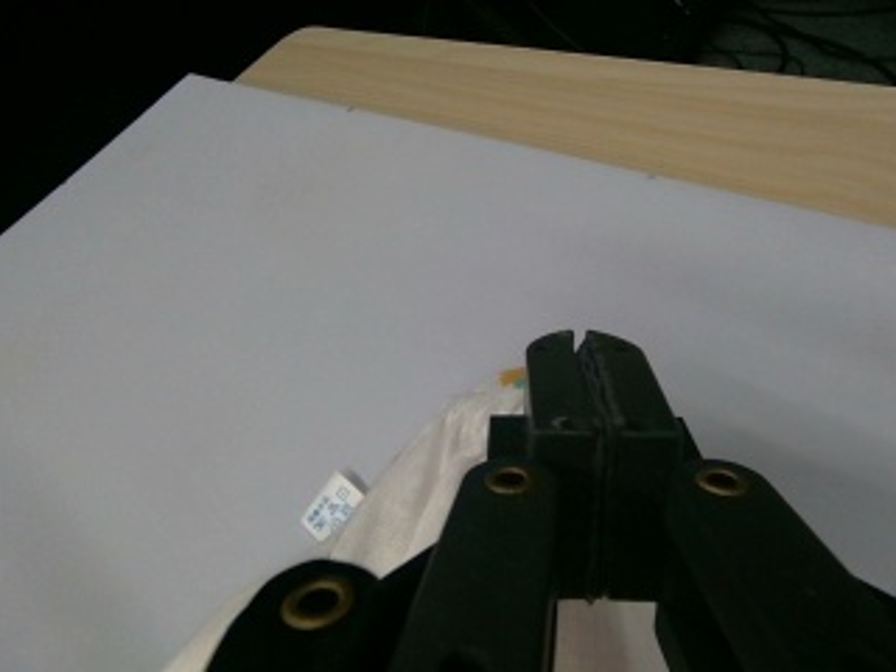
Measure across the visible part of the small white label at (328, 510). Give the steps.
Physical size ≈ 2.2 cm
Edge pixels: (311, 534), (353, 478)
Size in the image = √((353 − 311)² + (534 − 478)²) = 70 px
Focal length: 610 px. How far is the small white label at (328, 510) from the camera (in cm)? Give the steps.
Depth = focal length × physical size ÷ size in the image = 610 × 2.2 ÷ 70 = 19.2 cm
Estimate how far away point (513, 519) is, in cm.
6.6
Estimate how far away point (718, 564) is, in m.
0.060
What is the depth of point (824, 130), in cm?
26.1
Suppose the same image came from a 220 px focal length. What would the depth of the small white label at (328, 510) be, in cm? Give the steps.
Depth = focal length × physical size ÷ size in the image = 220 × 2.2 ÷ 70 = 6.9 cm
